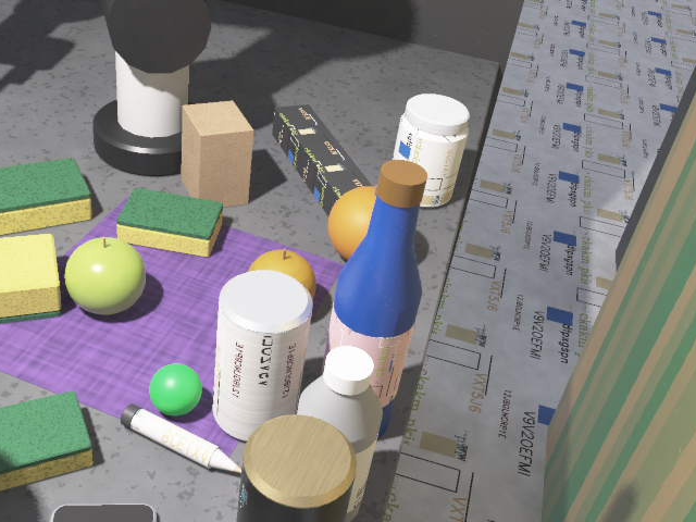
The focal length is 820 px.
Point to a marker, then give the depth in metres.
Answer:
(176, 438), 0.597 metres

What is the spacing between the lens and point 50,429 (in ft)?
1.89

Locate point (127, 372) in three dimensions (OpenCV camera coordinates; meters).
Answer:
(-0.179, 0.091, 0.661)

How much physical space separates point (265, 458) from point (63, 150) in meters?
0.57

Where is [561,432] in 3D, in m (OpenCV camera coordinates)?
(0.398, 0.319, 1.546)

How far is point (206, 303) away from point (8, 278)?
17.0cm

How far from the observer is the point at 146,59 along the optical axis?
81.1cm

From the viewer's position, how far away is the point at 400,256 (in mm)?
543

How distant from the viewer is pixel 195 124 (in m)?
0.81

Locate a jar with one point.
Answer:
(434,143)

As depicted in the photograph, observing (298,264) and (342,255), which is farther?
(342,255)

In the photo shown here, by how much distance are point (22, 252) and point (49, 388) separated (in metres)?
0.14

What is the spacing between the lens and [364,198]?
779 millimetres

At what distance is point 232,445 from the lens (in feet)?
2.03

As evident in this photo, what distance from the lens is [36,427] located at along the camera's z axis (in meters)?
0.58

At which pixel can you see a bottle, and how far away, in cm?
(383, 283), 54.7 cm

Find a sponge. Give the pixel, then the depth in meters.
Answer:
(170,222), 0.782 meters

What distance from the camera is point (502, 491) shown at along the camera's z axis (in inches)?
61.28

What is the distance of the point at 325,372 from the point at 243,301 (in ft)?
0.29
